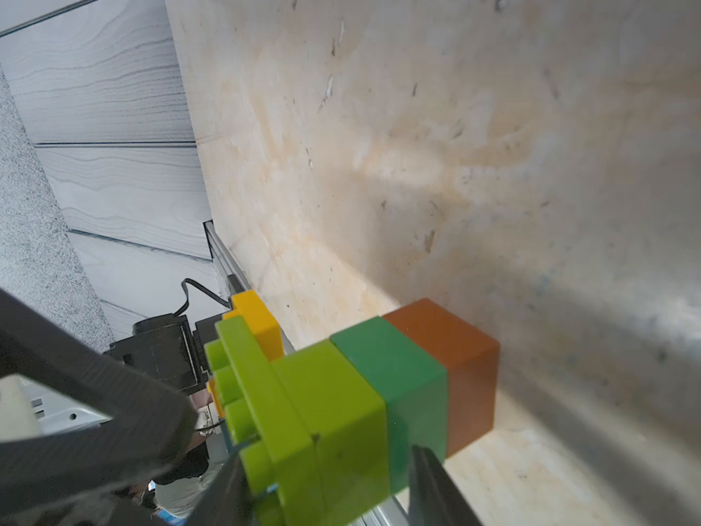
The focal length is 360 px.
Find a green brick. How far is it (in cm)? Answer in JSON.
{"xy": [339, 406], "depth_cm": 7.9}
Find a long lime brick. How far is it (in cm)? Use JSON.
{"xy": [279, 460], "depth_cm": 6.9}
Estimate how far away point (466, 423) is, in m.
0.096
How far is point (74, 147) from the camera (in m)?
0.556
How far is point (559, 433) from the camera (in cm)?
8.6
